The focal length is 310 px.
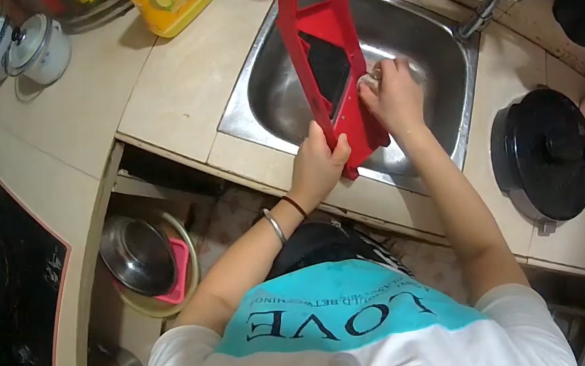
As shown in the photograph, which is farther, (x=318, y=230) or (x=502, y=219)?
(x=502, y=219)

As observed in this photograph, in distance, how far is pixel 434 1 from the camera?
0.51 metres

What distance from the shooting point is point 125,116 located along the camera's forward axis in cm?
49.6

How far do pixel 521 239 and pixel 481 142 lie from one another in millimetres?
205

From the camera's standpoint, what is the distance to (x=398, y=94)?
0.40 metres

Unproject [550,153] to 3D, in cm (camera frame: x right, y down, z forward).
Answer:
(46.2, -4.3, 42.1)

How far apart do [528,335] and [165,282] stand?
3.547ft

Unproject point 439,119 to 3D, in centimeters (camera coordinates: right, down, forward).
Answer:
(29.6, -12.6, 57.5)

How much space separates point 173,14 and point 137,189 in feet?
1.38

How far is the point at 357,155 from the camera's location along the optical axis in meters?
0.47

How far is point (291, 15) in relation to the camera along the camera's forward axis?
0.34 m

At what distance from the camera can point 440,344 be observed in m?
0.21

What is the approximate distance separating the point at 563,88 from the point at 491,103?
0.746ft

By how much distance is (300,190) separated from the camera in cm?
42.7

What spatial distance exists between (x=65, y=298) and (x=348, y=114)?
63.1 centimetres

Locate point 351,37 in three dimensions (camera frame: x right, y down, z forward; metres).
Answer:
(0.084, -0.216, 0.422)

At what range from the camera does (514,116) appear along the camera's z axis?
443 millimetres

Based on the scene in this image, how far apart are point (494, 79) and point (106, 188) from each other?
77.1 cm

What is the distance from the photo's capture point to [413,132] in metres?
0.39
